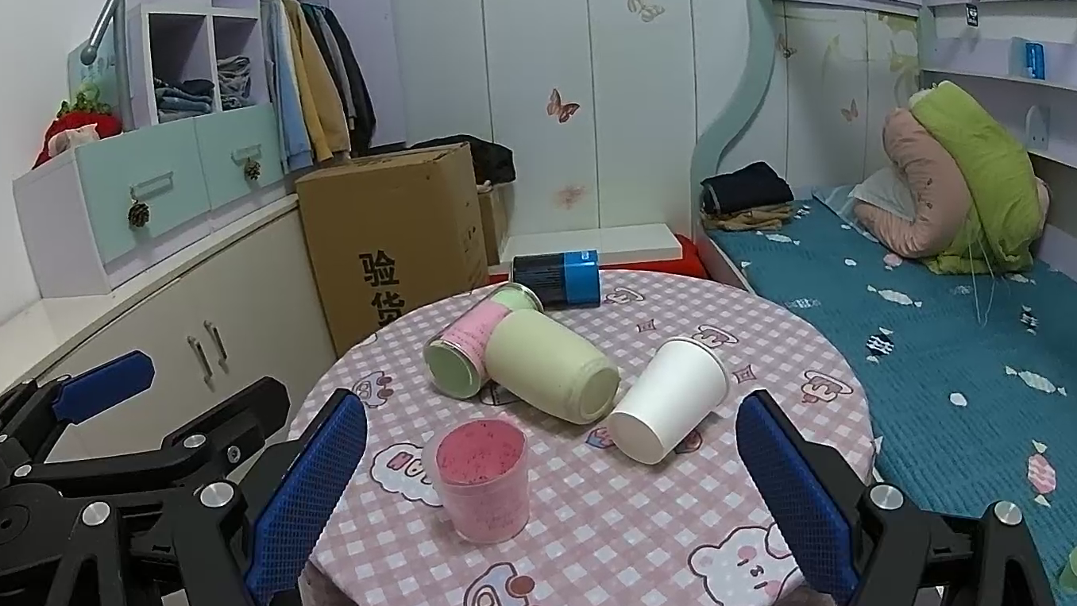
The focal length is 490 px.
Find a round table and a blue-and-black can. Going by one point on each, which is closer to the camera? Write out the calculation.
Round table: at (628, 563), depth: about 26.6 cm
Blue-and-black can: at (558, 279), depth: about 60.0 cm
Depths: 26.6 < 60.0
Closer: round table
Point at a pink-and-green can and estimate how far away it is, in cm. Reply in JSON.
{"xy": [469, 353], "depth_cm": 43.5}
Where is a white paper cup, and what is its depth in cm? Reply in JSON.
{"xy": [672, 400], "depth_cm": 34.5}
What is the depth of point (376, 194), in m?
1.186
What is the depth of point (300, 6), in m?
1.271
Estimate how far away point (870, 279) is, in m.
1.168
